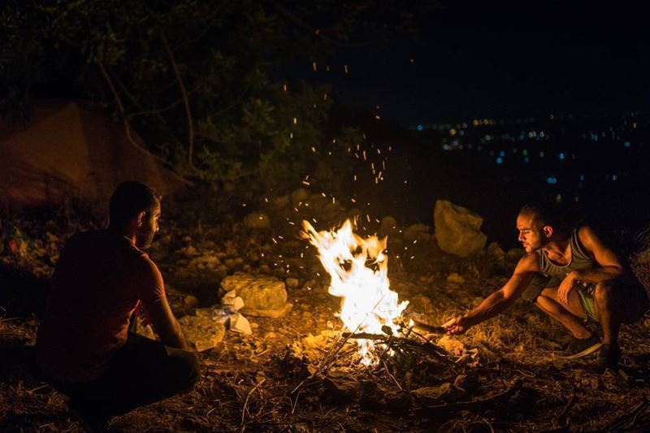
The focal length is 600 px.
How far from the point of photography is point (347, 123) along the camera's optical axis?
1412 centimetres

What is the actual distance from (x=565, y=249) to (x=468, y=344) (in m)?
1.13

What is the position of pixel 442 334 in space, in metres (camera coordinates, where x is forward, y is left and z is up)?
(5.13, -1.00, -1.01)

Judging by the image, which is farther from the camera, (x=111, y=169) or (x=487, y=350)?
(x=111, y=169)

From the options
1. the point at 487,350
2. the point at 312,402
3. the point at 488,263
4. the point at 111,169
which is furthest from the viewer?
the point at 111,169

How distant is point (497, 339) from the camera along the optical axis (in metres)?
5.20

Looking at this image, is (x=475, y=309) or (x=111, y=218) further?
(x=475, y=309)

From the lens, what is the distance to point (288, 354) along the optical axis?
487 centimetres

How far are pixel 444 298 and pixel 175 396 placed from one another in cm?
316

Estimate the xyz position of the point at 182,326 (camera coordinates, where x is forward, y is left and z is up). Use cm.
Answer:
(505, 120, -92)

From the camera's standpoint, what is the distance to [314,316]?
5895 mm

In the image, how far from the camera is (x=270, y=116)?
30.8ft

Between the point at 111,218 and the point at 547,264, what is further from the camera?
the point at 547,264

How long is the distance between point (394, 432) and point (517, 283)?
1955mm

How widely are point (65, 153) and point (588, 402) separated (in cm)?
771

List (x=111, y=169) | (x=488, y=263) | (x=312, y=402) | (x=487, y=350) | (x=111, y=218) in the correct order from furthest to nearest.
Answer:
1. (x=111, y=169)
2. (x=488, y=263)
3. (x=487, y=350)
4. (x=312, y=402)
5. (x=111, y=218)

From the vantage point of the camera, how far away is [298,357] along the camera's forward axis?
486 cm

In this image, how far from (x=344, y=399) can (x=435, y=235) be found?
412 cm

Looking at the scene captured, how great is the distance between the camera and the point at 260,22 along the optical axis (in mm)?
8758

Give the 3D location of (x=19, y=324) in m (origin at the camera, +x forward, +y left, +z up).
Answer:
(5.04, 2.56, -0.91)

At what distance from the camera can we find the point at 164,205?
30.2ft

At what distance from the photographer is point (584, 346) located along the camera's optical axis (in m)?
4.93

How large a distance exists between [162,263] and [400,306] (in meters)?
3.01
